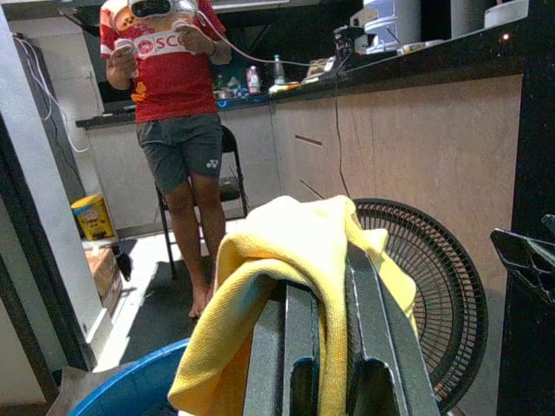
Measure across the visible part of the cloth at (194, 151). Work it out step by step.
Real size: about 29.1 cm
Endpoints: (147, 159), (221, 148)
Apparent size = sqrt((221 - 147)^2 + (159 - 148)^2) = 75 px
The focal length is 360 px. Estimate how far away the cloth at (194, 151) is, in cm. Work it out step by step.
Distance = focal length * real size / apparent size = 360 * 29.1 / 75 = 139.7 cm
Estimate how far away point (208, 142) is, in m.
1.408
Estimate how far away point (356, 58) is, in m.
1.112
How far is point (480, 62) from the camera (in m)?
0.519
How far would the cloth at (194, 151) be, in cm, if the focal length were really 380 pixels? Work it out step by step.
Distance = focal length * real size / apparent size = 380 * 29.1 / 75 = 147.4 cm
